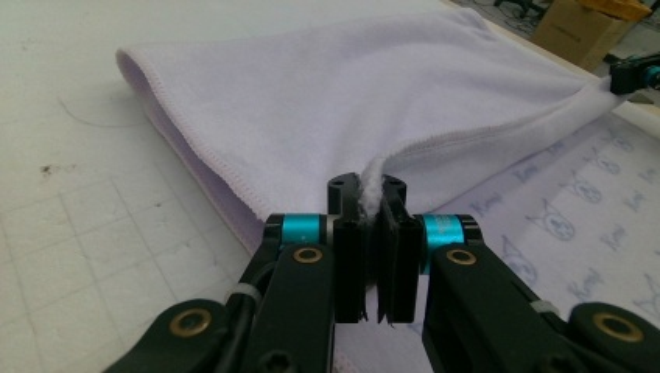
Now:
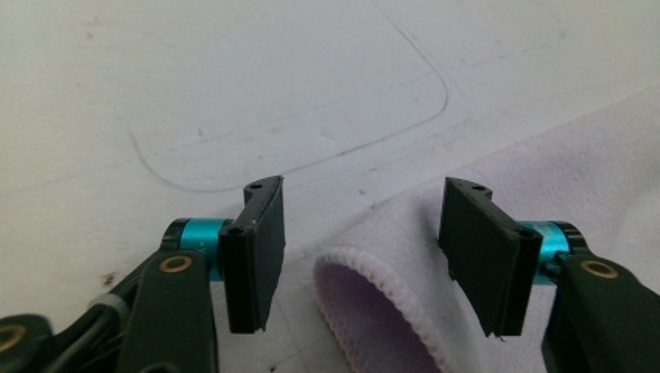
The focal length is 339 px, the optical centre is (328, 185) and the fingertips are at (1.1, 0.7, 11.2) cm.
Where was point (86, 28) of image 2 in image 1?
[21, 44]
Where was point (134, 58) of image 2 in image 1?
[60, 60]
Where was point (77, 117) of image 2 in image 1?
[18, 91]
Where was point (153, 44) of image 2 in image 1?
[74, 53]
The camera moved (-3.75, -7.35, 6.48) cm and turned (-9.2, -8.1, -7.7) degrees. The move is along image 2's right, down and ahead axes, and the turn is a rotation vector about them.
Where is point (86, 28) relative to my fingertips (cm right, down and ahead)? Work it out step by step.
Match in image 1: (21, 44)
Lens distortion: small
Corrected for the turn = (21, 44) rotated by (9.2, 8.1, 7.7) degrees = (101, -42)
Disparity in y = -42 - 28 = -70 px
Pixels from centre = -42 - 185 = -227 px
Depth = (focal length * move down - pixels from centre * move ahead) / disparity = (339 * (-7.35) - (-227) * 6.48) / (-70) = (-2491.65 - (-1470.96)) / (-70) = -1020.69 / (-70) = 14.6 cm
Right of the camera ≈ -10.6 cm
Down from the camera ≈ -6.8 cm
Offset = (right, down, depth) - fingertips = (-10.6, -6.8, 14.6) - (1.1, 0.7, 11.2) = (-11.7, -7.5, 3.4) cm
Between the fingers? no
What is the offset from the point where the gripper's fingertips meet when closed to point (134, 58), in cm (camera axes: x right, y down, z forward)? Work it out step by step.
Match in image 1: (60, 60)
Lens distortion: small
Corrected for the turn = (60, 60) rotated by (9.2, 8.1, 7.7) degrees = (135, -23)
Disparity in y = -23 - 58 = -81 px
Pixels from centre = -23 - 185 = -208 px
Depth = (focal length * move down - pixels from centre * move ahead) / disparity = (339 * (-7.35) - (-208) * 6.48) / (-81) = (-2491.65 - (-1347.84)) / (-81) = -1143.81 / (-81) = 14.1 cm
Right of the camera ≈ -8.2 cm
Down from the camera ≈ -5.4 cm
Offset = (right, down, depth) - fingertips = (-8.2, -5.4, 14.1) - (1.1, 0.7, 11.2) = (-9.3, -6.1, 2.9) cm
Between the fingers? no
